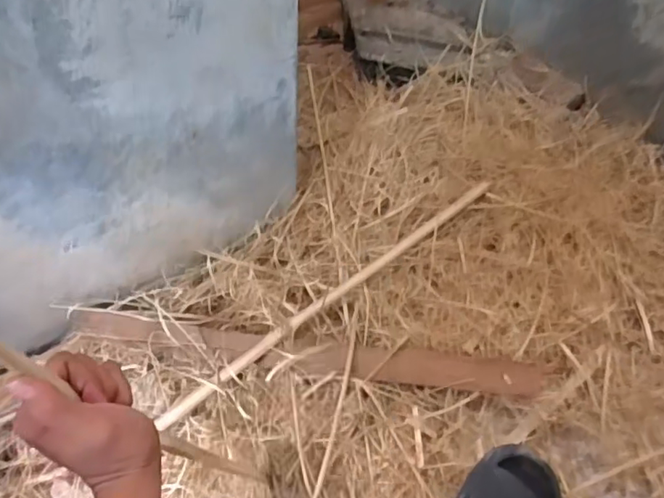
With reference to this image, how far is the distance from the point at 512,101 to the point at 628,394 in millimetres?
553

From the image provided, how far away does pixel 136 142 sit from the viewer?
2.255 ft

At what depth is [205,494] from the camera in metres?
0.738

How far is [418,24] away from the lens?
134.7 centimetres

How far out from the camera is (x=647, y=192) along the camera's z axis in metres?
1.029

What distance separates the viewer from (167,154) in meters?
0.730

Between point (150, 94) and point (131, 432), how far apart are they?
0.408 metres

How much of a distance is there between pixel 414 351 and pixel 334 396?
13.7cm

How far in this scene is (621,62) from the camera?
1.137m

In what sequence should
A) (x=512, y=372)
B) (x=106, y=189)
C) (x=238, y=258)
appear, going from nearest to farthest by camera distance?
(x=106, y=189), (x=512, y=372), (x=238, y=258)

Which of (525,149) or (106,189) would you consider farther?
(525,149)

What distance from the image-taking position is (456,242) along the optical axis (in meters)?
0.958

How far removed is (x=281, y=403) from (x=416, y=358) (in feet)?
0.675

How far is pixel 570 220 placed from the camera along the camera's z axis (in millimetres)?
982

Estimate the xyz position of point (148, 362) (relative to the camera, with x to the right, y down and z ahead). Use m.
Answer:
(-0.257, 0.159, 0.812)

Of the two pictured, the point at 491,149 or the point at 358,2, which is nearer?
the point at 491,149

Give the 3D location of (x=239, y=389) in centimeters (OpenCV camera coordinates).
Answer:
(-12.8, 19.3, 79.8)

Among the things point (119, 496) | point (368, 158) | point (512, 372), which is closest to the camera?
point (119, 496)

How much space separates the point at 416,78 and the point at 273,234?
0.420 m

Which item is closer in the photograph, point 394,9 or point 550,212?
point 550,212

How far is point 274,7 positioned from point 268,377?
47.1 cm

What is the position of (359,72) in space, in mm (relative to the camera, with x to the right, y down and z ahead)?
(58, -373, 1232)

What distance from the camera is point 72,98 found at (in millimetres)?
598
